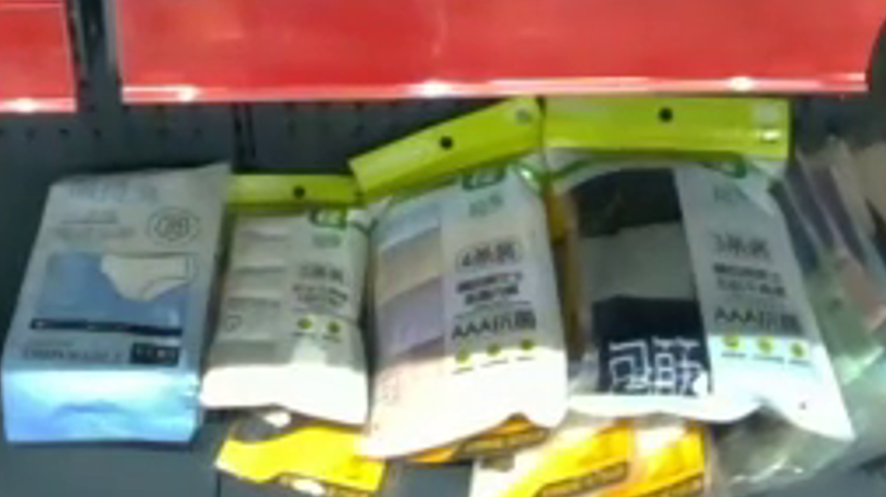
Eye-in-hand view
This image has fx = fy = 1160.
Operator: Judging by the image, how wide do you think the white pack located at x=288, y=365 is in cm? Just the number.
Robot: 9.0
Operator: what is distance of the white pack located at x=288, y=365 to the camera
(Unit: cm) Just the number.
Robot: 68.1
